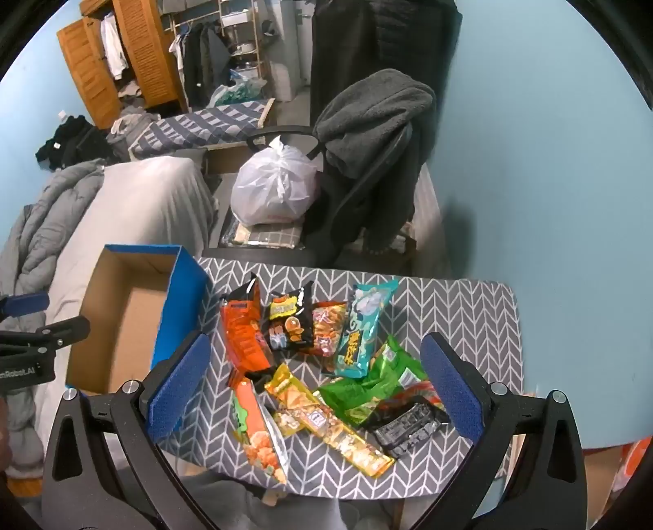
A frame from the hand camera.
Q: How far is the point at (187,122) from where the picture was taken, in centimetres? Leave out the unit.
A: 149
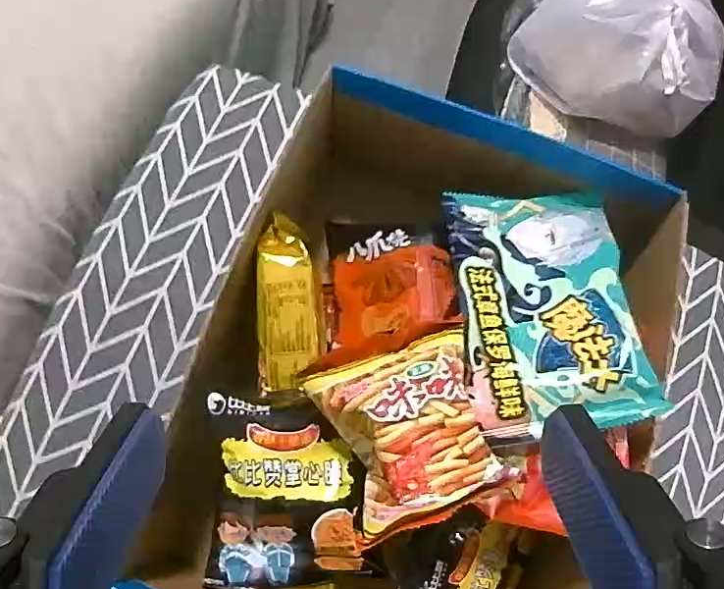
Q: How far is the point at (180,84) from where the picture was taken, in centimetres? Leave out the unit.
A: 84
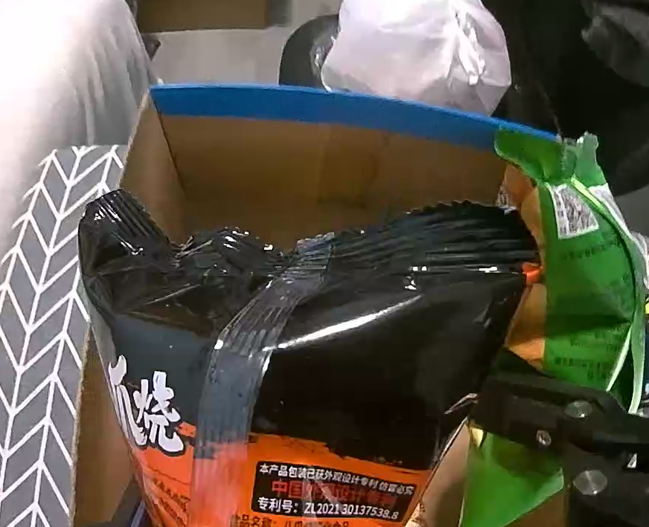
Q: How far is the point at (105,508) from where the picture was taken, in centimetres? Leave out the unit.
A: 16
